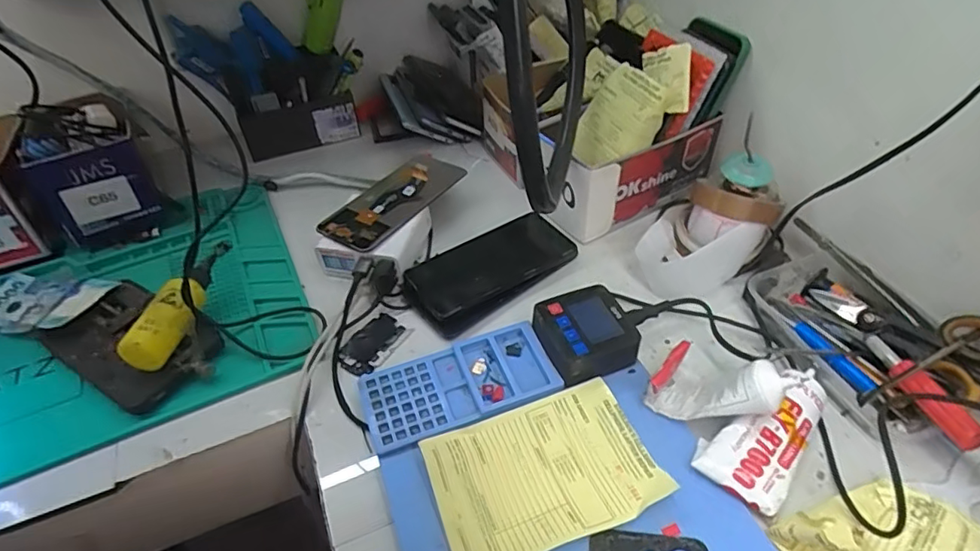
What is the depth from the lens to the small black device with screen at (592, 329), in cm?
46.1
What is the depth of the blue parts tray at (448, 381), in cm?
44.1
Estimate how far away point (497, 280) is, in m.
0.53
